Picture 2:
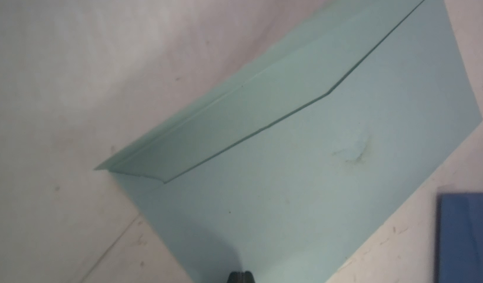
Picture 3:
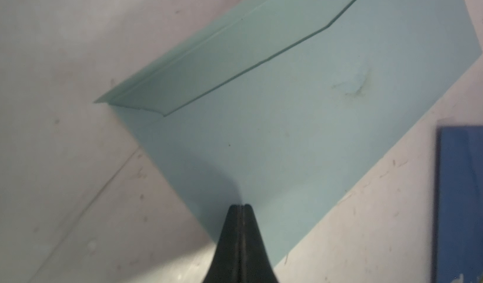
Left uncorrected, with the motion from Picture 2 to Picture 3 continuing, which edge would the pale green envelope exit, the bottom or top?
Top.
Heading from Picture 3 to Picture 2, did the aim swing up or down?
Up.
